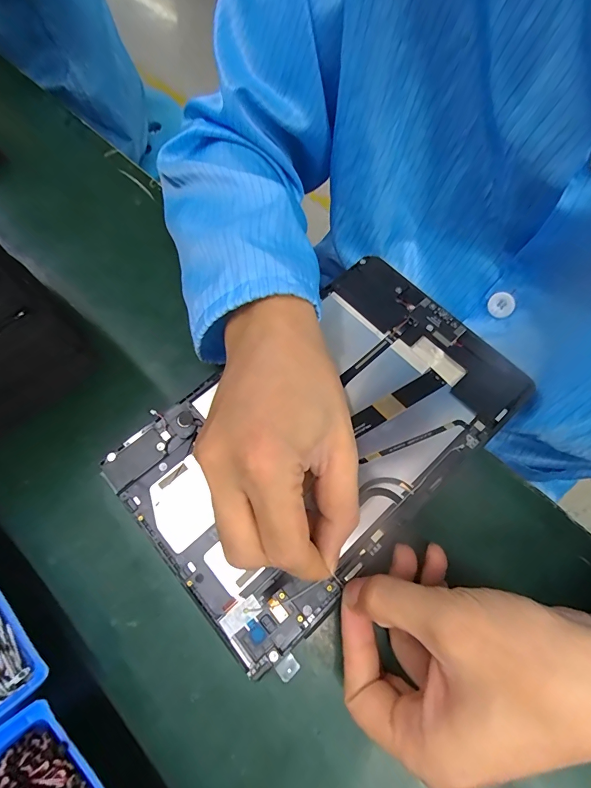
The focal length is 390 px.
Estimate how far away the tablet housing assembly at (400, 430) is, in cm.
24.8
